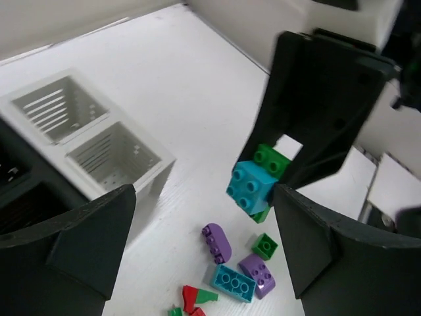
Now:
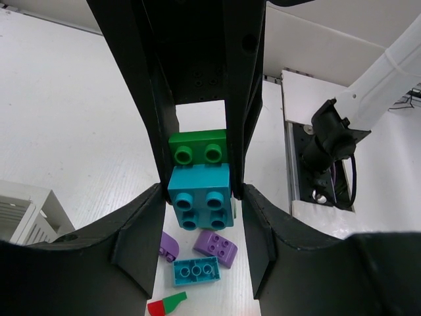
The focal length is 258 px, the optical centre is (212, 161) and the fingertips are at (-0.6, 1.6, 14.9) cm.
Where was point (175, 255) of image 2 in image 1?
[225, 259]
